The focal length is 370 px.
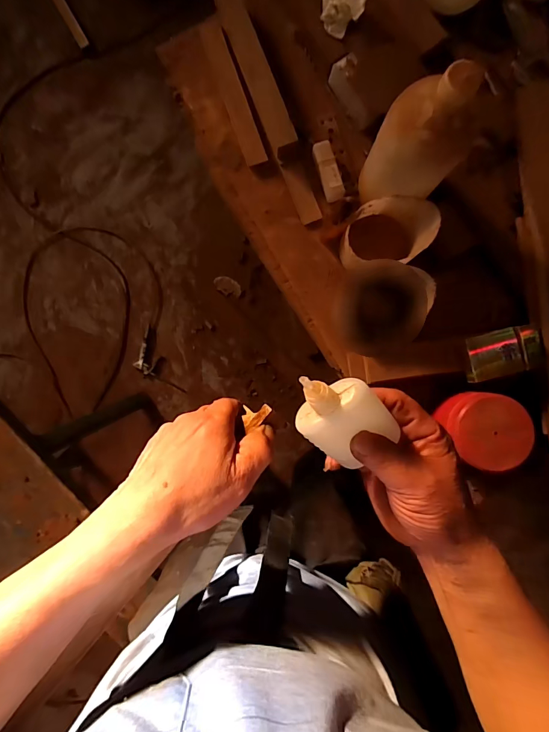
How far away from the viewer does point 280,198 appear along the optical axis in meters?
0.54

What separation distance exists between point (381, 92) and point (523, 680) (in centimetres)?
66.7

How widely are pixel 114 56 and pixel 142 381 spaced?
3.451ft

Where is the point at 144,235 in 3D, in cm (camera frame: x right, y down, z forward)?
(-43.5, -43.7, 123.7)

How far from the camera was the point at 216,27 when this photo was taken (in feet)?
1.74

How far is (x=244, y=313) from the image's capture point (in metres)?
1.24

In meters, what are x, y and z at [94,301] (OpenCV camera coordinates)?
(-0.601, -0.216, 1.240)

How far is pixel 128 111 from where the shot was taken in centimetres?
120.3

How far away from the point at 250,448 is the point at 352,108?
50.4cm

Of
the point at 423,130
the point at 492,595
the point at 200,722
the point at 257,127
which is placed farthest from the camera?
the point at 257,127

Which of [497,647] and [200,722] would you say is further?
[497,647]

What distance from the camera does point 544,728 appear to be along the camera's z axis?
23.7 centimetres

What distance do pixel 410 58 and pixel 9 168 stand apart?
1.31m

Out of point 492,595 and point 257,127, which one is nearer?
point 492,595

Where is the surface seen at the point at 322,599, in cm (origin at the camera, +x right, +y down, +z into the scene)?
(5.3, 25.5, 40.4)

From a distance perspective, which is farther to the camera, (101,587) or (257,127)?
(257,127)

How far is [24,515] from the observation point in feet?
2.51

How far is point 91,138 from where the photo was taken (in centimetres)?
122.2

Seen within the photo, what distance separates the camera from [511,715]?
24.8 centimetres

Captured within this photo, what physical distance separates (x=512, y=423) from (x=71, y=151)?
1459mm

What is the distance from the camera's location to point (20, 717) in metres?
0.28

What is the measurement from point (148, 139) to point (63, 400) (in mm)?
904

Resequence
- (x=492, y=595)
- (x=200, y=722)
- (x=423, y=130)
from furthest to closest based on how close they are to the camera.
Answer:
(x=423, y=130) → (x=492, y=595) → (x=200, y=722)
